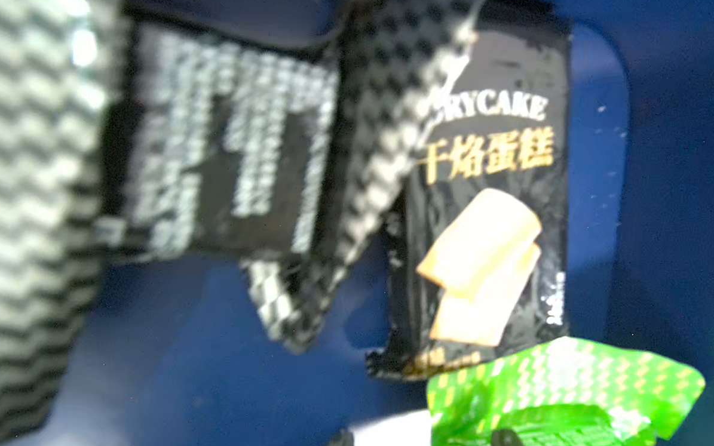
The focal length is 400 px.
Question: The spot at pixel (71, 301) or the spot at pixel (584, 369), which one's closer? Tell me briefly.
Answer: Closer: the spot at pixel (71, 301)

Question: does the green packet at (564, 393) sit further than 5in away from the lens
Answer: No

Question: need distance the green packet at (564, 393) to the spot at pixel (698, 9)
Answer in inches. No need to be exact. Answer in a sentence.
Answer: That's roughly 3in.

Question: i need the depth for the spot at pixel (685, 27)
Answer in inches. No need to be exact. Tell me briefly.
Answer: Close to 3in.

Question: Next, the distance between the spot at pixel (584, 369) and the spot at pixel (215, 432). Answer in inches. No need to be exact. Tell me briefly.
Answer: About 3in apart.

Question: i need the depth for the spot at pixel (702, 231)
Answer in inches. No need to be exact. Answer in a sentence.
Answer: That's 3in.

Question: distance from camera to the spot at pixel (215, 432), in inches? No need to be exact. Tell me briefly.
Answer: Around 3in.

